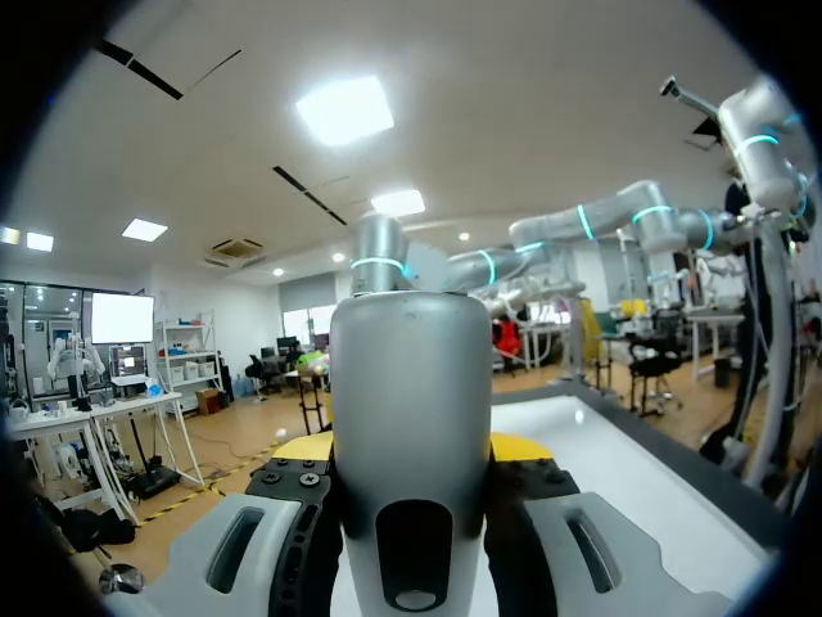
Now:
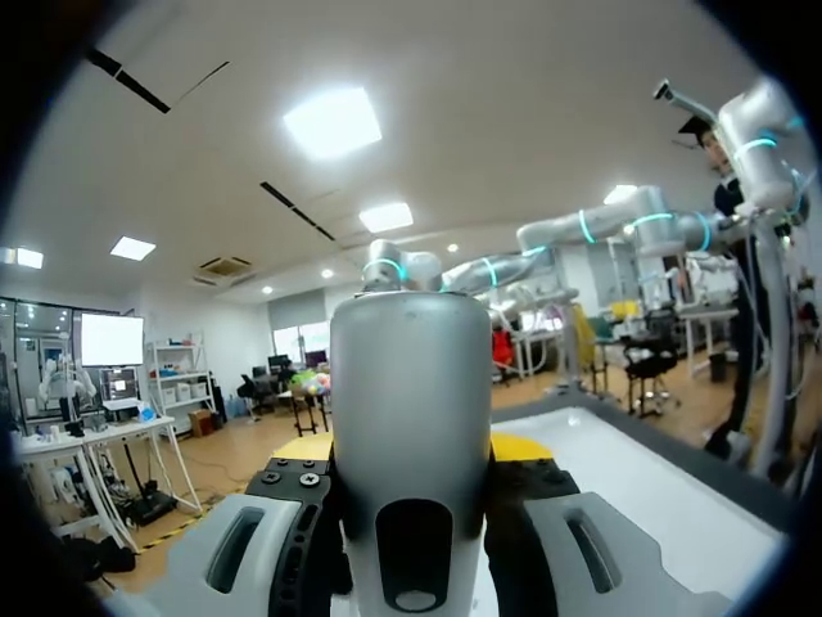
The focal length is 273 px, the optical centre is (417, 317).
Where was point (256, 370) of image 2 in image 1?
[264, 351]
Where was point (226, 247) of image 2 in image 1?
[237, 229]
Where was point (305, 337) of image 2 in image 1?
[314, 319]
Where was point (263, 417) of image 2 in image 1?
[270, 397]
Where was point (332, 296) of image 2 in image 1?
[342, 279]
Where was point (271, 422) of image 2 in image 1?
[278, 402]
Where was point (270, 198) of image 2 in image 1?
[282, 182]
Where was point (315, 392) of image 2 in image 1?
[321, 372]
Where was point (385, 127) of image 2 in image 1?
[397, 116]
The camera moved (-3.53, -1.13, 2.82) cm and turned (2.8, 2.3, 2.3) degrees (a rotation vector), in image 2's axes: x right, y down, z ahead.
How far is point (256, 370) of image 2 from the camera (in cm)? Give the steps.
Same point in image 1: (264, 351)
Lens distortion: too large to triangulate
Depth by eye ≈ 469.7 cm
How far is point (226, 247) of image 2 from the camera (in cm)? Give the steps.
Same point in image 1: (237, 229)
Lens distortion: too large to triangulate
Depth by eye ≈ 286.8 cm
